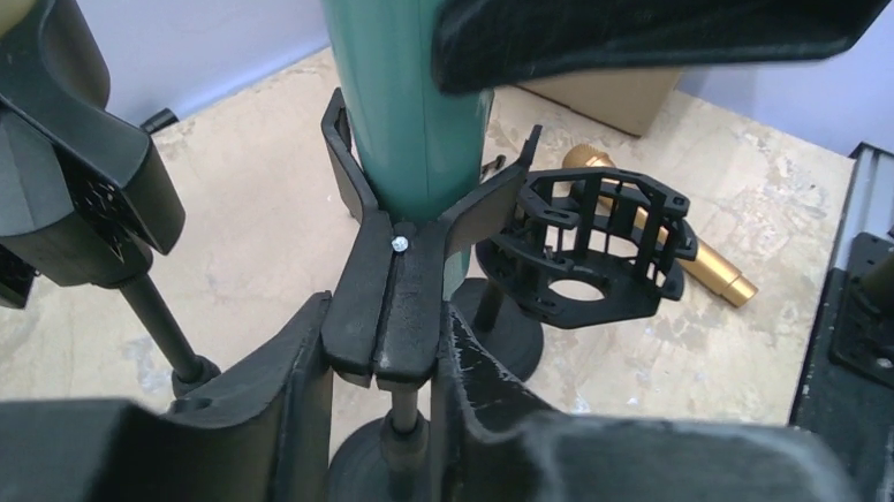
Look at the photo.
- In Hebrew reading order, which of the black clip near (384, 283) or the gold microphone near (718, 274) would be read last?
- The black clip.
- If you scanned the image starting at its left edge, which would you reach last, the gold microphone near (718, 274) or the green microphone near (407, 88)?
- The gold microphone.
- After a quarter turn clockwise of the image, which of the green microphone near (407, 88) or the gold microphone near (718, 274) lies closer to the right edge?
- The green microphone.
